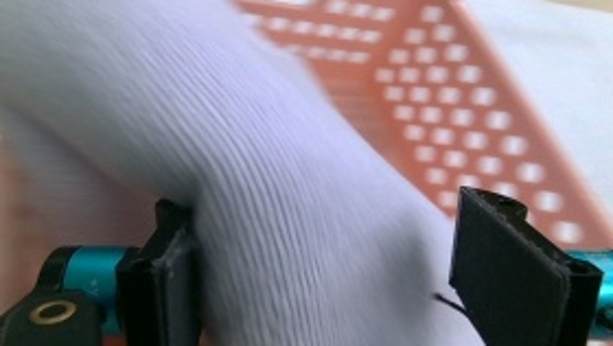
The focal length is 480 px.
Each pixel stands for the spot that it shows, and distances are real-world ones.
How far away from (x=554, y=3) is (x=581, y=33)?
48 millimetres

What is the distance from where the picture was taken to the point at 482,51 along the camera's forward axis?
25.1cm

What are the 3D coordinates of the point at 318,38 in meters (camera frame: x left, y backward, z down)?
(-0.007, -0.288, -0.080)

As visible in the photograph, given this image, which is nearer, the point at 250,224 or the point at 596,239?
the point at 250,224

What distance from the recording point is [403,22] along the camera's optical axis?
0.29 m

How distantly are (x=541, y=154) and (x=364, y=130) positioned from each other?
0.352 ft

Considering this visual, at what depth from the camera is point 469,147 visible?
25.5cm

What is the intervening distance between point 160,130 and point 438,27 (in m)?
0.23

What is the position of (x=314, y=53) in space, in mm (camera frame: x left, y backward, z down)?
(-4, -295, -72)

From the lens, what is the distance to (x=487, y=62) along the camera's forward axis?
0.814 feet

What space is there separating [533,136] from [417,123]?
74mm

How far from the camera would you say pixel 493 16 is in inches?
18.20

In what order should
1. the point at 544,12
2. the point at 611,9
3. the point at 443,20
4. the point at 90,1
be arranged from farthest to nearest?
the point at 611,9 > the point at 544,12 > the point at 443,20 > the point at 90,1

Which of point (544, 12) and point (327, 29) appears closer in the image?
point (327, 29)

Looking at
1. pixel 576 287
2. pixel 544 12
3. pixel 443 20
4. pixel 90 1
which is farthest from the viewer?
pixel 544 12

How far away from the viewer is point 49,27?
8.9cm

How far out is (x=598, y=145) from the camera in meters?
0.40

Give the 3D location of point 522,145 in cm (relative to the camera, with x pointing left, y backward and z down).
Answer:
(-10.2, -23.0, -1.3)

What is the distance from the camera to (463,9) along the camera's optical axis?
264 mm

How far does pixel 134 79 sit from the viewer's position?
0.09 meters

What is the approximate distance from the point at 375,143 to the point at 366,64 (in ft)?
0.17

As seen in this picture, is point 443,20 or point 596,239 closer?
point 596,239
